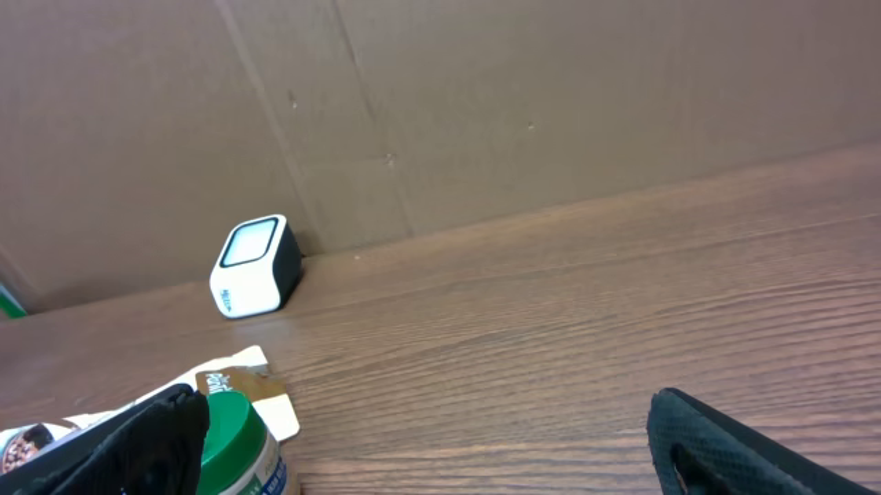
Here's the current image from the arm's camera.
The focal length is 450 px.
Q: Suppose a depth sensor's output is colored so far things are bright and near things are dark. Which of the green-lidded jar or the white barcode scanner shows up darker?
A: The green-lidded jar.
Q: After flipping this image so left swaps with right, is the white barcode scanner on the left or right?
A: Right.
Q: Is the right half of the image free of the white barcode scanner?
A: Yes.
